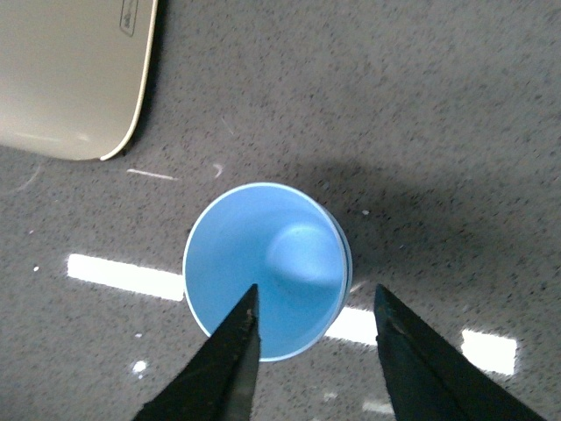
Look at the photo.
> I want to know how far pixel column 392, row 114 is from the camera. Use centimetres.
Somewhere near 24 centimetres.
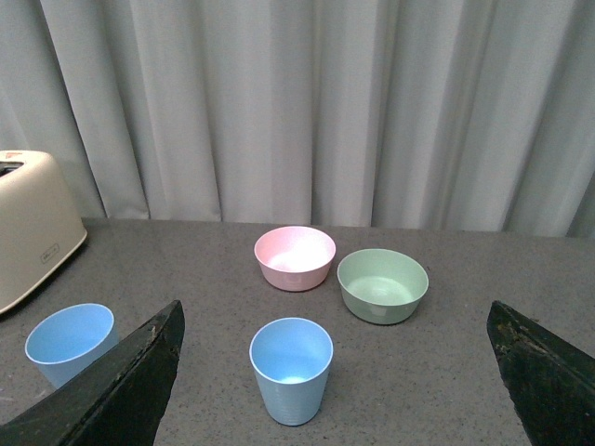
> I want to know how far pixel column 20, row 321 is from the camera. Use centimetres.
Somewhere near 49 centimetres.
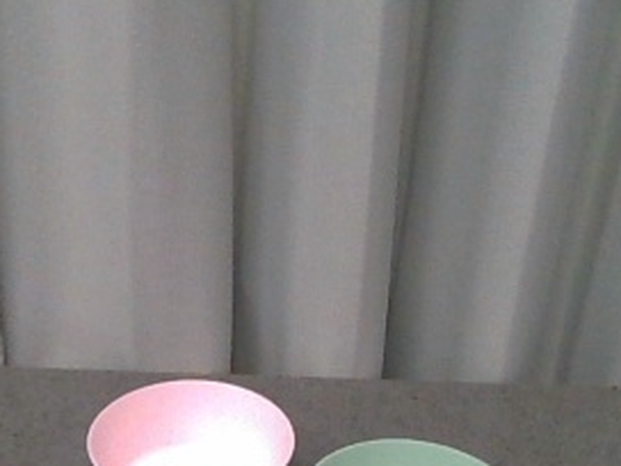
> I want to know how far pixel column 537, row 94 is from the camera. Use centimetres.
Somewhere near 61 centimetres.
